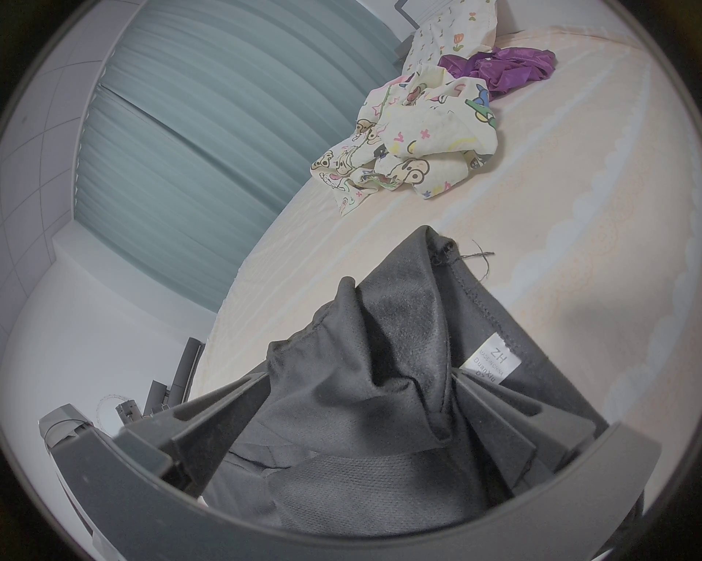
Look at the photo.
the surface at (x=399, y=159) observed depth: 16.0 cm
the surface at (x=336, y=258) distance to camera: 23.4 cm
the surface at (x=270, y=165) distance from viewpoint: 121.8 cm
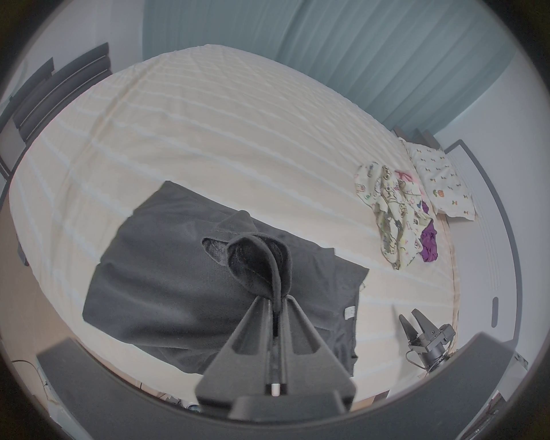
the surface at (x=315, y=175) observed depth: 31.8 cm
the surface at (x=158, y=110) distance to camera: 24.8 cm
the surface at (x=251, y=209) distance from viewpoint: 23.6 cm
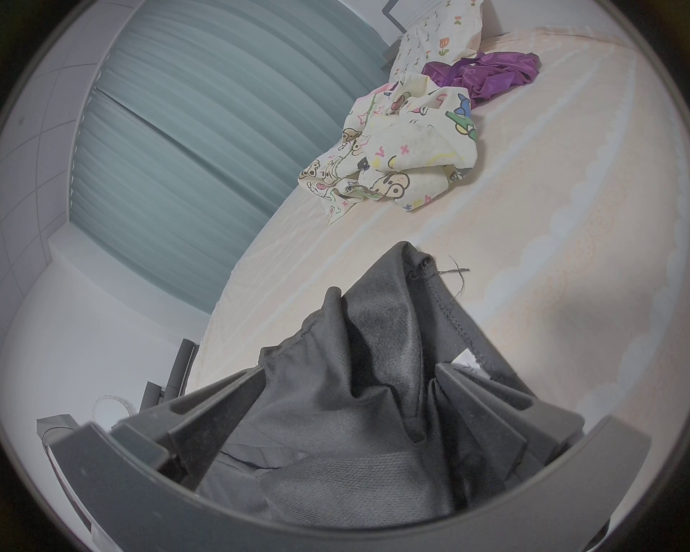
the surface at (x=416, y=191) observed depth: 14.6 cm
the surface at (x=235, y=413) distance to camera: 6.0 cm
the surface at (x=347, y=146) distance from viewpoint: 24.0 cm
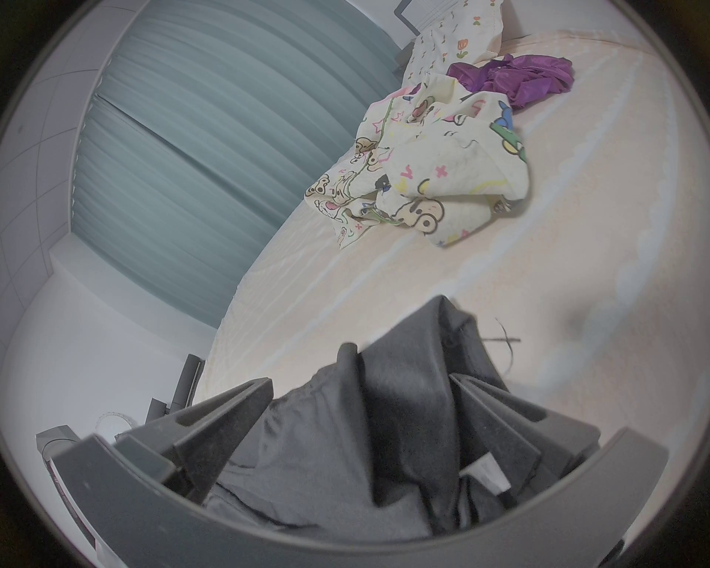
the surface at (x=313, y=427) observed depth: 12.0 cm
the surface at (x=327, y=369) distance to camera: 14.3 cm
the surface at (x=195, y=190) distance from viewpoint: 112.9 cm
